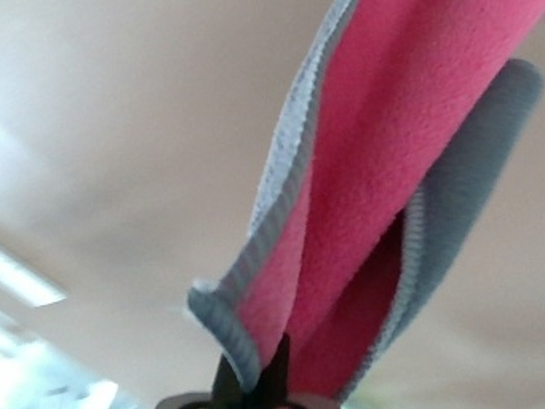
What's the depth to the towel @ (427, 125)?
=> 18.8 cm
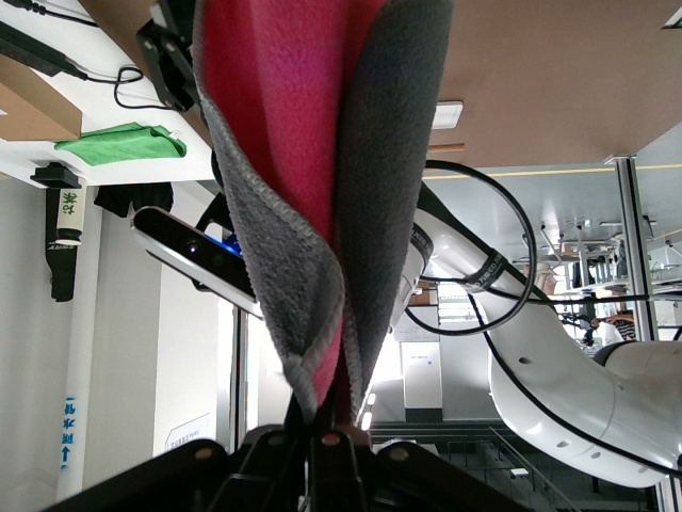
What's the depth to the towel @ (375, 160)?
=> 14.3 cm
